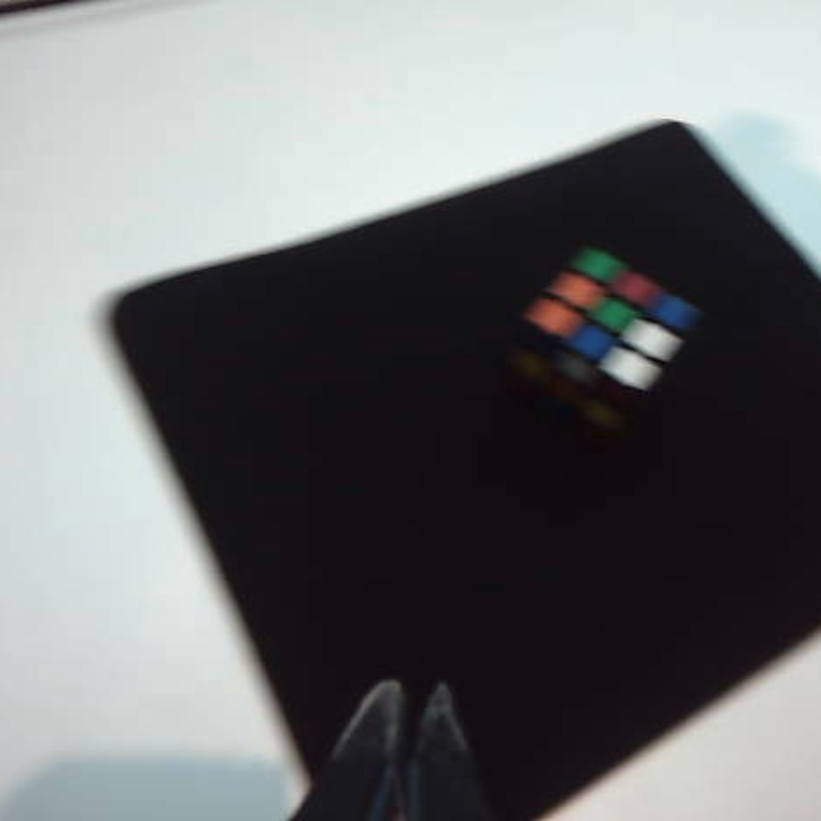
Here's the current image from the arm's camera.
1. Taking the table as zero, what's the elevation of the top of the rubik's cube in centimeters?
6.2
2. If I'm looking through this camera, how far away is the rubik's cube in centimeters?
35.1
